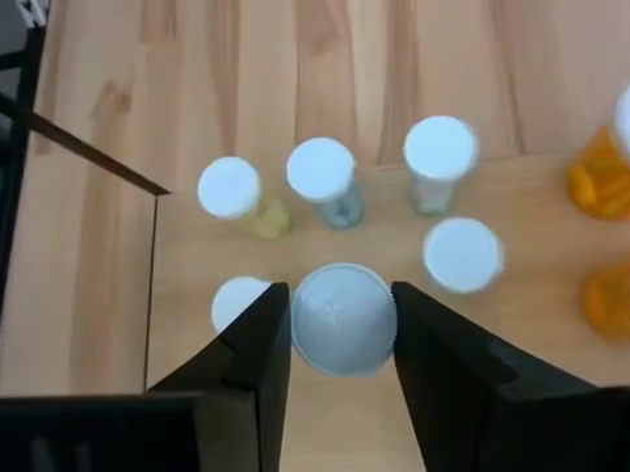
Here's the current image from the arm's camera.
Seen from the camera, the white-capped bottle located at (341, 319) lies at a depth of 4.0 inches.
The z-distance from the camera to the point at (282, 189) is 9.4 inches.
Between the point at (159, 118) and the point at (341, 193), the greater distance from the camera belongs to the point at (159, 118).
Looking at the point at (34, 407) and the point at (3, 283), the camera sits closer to the point at (34, 407).
